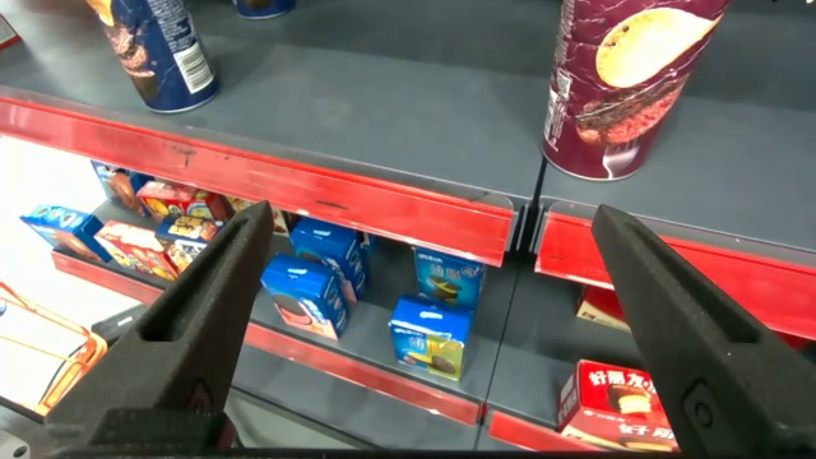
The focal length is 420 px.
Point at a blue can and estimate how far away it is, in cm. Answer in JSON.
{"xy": [148, 24], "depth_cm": 30.3}
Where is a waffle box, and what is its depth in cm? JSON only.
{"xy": [66, 227], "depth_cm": 70.8}
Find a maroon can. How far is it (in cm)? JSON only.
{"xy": [633, 42], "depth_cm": 19.6}
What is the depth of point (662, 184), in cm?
25.4
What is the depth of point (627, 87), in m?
0.212
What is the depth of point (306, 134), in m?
0.322
